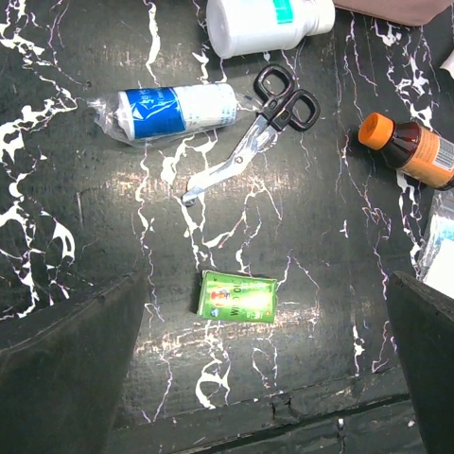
Sorting the white bottle at [265, 21] and the amber bottle at [417, 152] by pixel row counted from the top, smallest first, which ends up first in the list: the amber bottle at [417, 152] or the white bottle at [265, 21]?
Options: the amber bottle | the white bottle
Answer: the white bottle
Imagine showing someone this image flipped left-to-right; which object would they see farther right, the amber bottle at [417, 152] or the blue roll?
Options: the blue roll | the amber bottle
Answer: the blue roll
If the gripper closed right now aiming at the blue roll, on which side of the blue roll, from the camera's view, would the gripper close, right or left?
Options: right | left
Answer: right
Which has fewer pixel columns between it and the image's left edge: the white bottle at [265, 21] or the amber bottle at [417, 152]?
Options: the white bottle | the amber bottle
Answer: the white bottle
